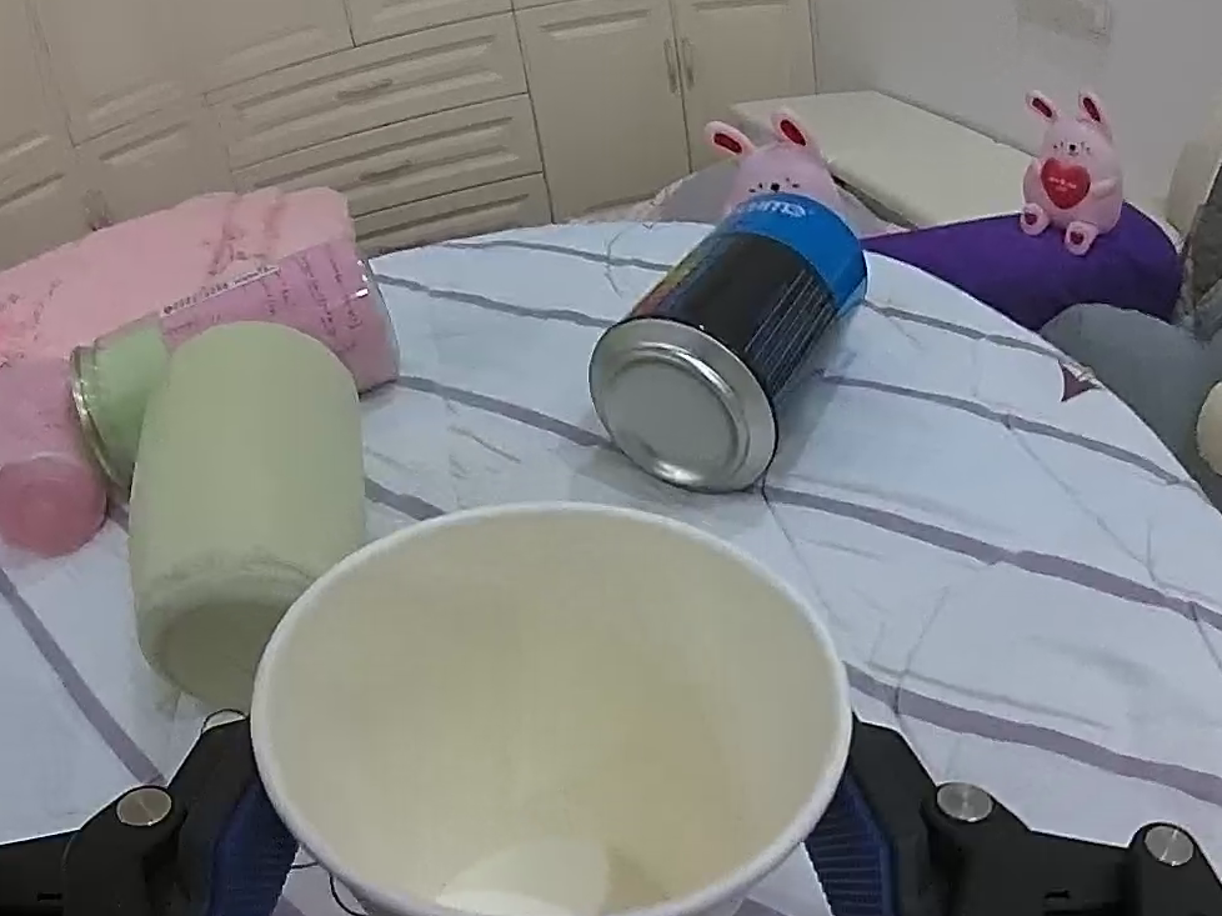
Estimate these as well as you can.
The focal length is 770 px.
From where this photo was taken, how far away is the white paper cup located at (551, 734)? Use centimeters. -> Roughly 12.8 centimeters.
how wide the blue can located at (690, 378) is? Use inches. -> Roughly 2.1 inches.
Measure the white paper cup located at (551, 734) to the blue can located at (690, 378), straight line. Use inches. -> Roughly 4.7 inches.
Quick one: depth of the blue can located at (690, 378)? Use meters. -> Roughly 0.216 meters.
